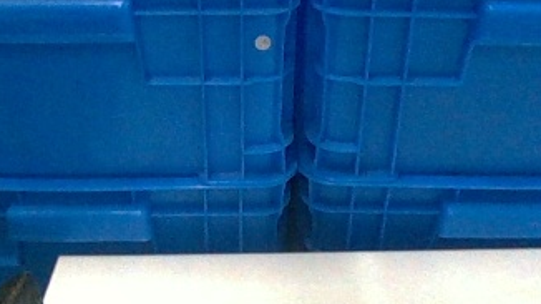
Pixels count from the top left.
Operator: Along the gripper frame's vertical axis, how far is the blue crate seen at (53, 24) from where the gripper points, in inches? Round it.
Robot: 3 inches down
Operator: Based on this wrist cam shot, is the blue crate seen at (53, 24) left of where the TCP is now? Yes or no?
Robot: Yes
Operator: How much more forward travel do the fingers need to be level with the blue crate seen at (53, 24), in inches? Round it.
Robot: 12 inches
